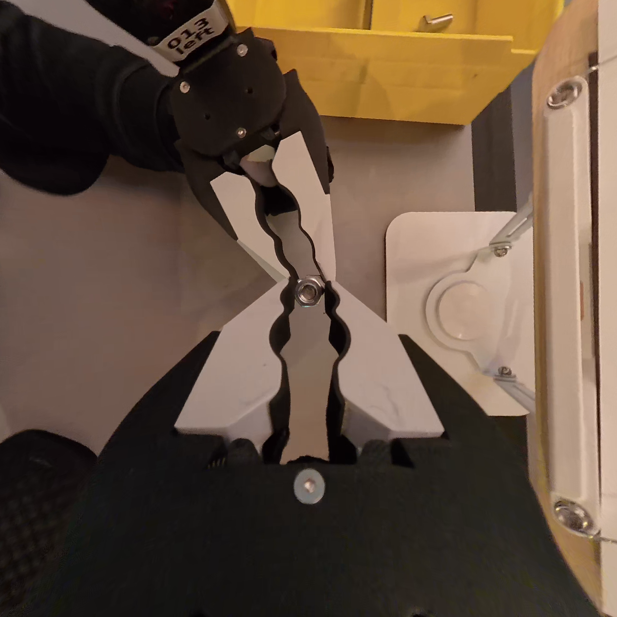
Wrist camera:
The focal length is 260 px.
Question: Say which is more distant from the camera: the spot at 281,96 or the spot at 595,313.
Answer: The spot at 281,96

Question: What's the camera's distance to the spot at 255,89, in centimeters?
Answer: 15.3cm

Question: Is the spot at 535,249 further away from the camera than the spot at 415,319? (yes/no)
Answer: No

